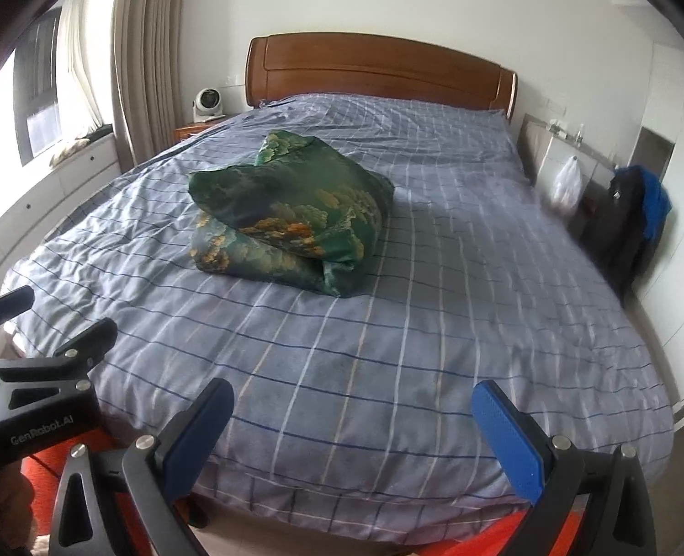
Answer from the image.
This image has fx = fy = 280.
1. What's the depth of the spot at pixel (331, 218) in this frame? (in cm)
That's 35 cm.
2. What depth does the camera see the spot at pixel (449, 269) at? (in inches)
The spot at pixel (449, 269) sits about 18 in away.
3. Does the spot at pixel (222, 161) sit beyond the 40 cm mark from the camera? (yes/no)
yes
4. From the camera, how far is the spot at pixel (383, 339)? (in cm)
32 cm from the camera.
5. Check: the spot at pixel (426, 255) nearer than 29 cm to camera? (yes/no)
no
